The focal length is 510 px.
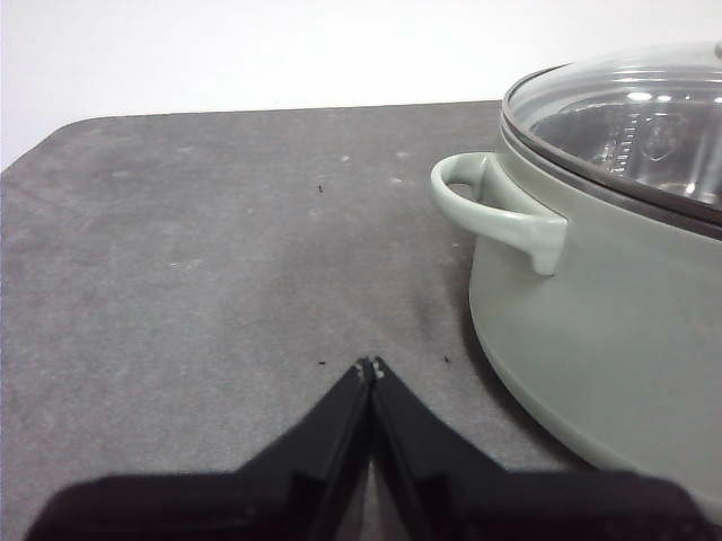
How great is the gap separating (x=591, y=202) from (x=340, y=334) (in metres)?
0.189

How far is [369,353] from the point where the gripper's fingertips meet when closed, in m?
0.184

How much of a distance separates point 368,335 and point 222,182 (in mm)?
288

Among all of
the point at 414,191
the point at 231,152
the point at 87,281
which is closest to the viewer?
the point at 87,281

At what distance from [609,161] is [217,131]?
0.509 meters

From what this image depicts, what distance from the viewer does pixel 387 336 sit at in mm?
328

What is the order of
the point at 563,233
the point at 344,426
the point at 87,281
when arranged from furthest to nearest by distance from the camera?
the point at 87,281 > the point at 563,233 > the point at 344,426

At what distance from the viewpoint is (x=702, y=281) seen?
164 mm

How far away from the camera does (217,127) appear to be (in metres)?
0.682

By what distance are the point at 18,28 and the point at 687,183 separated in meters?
0.780

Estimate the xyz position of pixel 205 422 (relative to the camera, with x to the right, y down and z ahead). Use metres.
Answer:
(-0.087, 0.080, 0.273)

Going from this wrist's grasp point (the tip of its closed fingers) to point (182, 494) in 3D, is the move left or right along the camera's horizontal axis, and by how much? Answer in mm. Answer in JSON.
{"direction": "left", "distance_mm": 20}

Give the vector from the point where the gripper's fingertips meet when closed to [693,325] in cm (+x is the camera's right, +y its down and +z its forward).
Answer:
(10.8, -0.9, 3.9)

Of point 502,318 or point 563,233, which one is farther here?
point 502,318

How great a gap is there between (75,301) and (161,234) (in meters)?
0.098

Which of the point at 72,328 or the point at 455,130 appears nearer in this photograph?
the point at 72,328

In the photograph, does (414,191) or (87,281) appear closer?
(87,281)

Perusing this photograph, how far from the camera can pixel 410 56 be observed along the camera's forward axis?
0.725 m

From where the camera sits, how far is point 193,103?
28.86 inches

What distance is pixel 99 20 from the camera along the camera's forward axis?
0.667m

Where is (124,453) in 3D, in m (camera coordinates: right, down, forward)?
(-0.122, 0.091, 0.257)

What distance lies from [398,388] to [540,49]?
0.754m

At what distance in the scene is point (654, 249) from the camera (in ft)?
0.556

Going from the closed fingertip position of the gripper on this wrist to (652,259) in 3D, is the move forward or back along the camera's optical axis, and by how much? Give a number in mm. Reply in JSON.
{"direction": "forward", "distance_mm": 39}

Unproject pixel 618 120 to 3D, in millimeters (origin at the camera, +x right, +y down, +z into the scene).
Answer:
(150, -91, 310)

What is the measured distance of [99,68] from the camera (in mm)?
696

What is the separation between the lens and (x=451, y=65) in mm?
738
